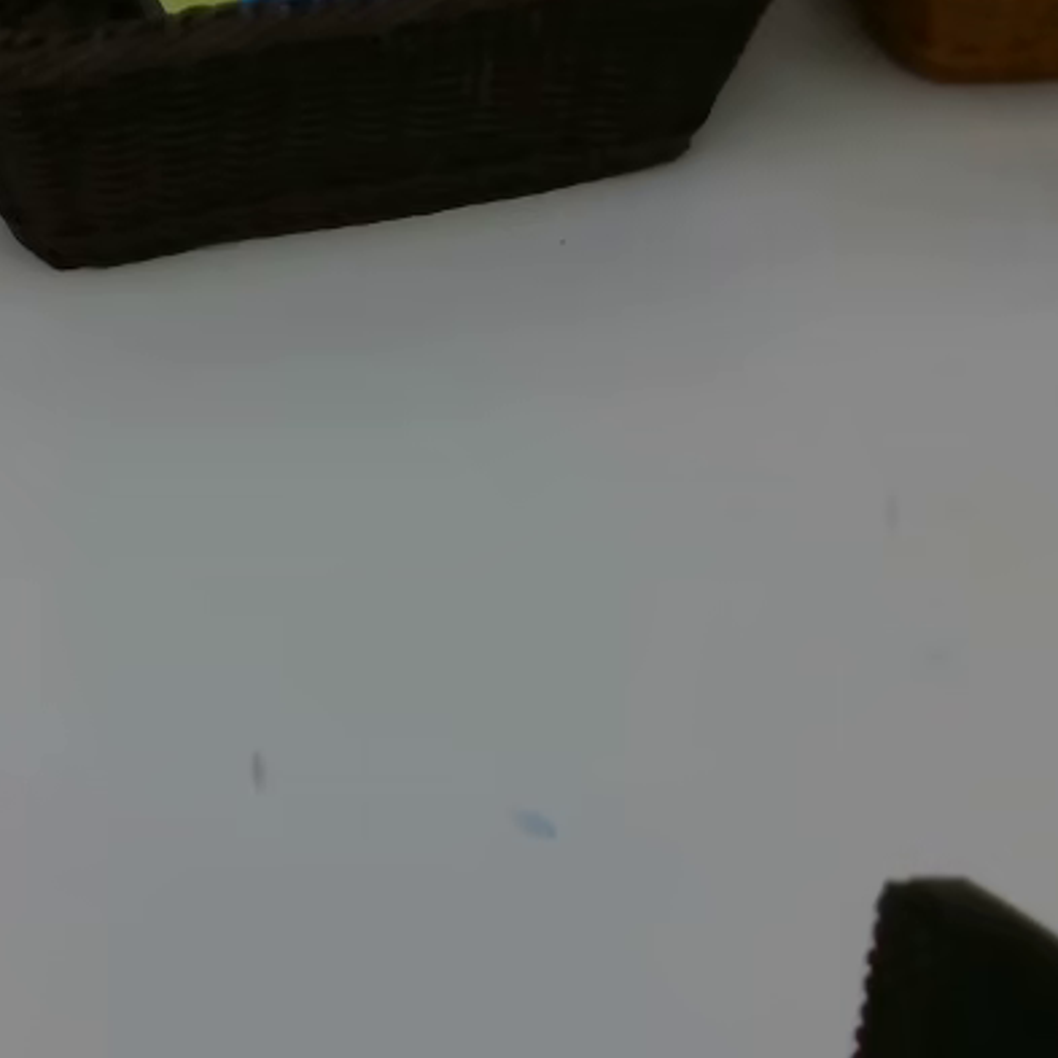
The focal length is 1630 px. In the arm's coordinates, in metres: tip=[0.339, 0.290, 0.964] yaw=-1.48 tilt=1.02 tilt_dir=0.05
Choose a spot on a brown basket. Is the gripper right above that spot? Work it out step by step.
Brown basket: at (491, 76)
Going straight down, the gripper lands: below the picture
Offset right in the picture ≈ 0.070 m
Offset up in the picture ≈ 0.350 m
Picture right, in the arm's axes = (cos(yaw), sin(yaw)) = (cos(-1.48), sin(-1.48)) = (0.091, -0.996)
Picture up, in the arm's axes = (-sin(yaw), cos(yaw)) = (0.996, 0.091)
Move = offset right × picture right + offset up × picture up = 0.070 × (0.091, -0.996) + 0.350 × (0.996, 0.091) = (0.355, -0.038) m
Target = tip + move = (0.339, 0.290) + (0.355, -0.038) = (0.694, 0.252) m
Distance to move = √(0.355² + (-0.038)²) = 0.357 m
Lined up (within 0.02 m)? 0.357 ≥ 0.02, so no
